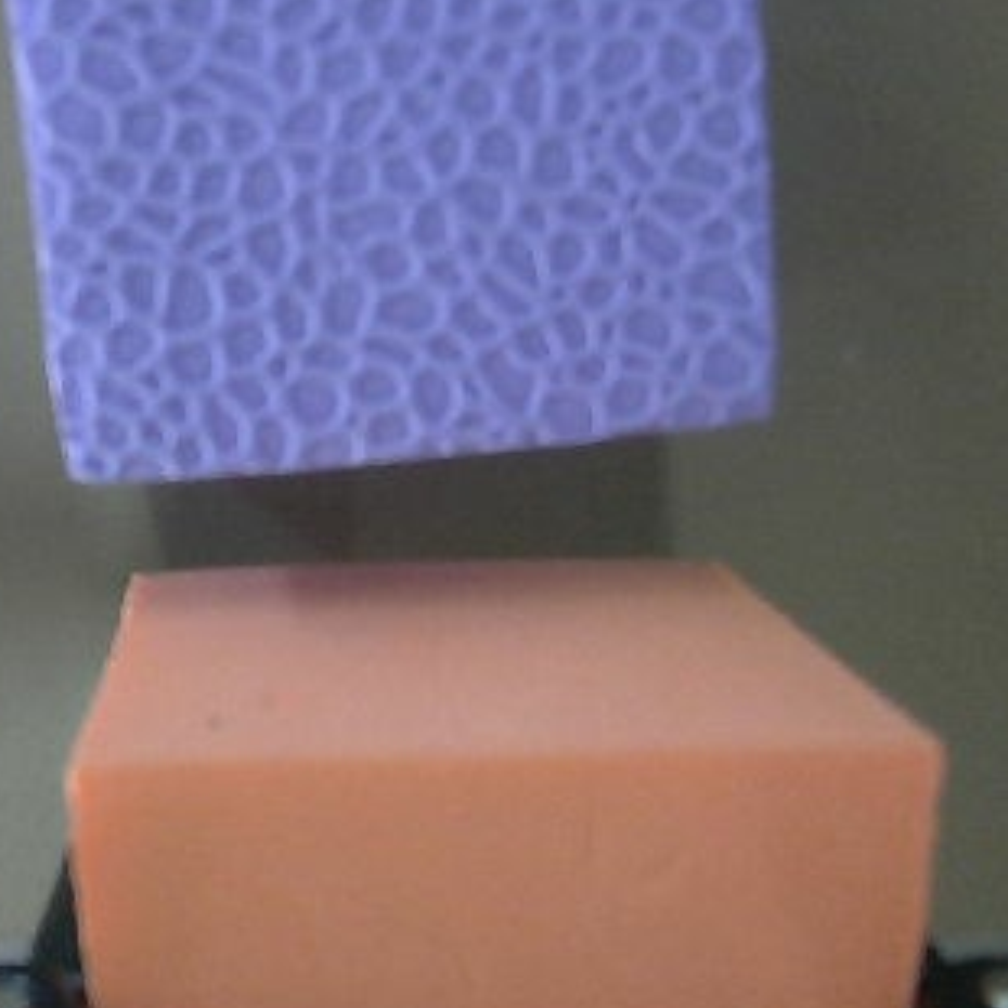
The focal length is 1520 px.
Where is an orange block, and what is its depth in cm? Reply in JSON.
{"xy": [505, 882], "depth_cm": 11.3}
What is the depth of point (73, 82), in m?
0.119
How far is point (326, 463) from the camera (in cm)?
12.5
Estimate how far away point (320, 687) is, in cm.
12.7
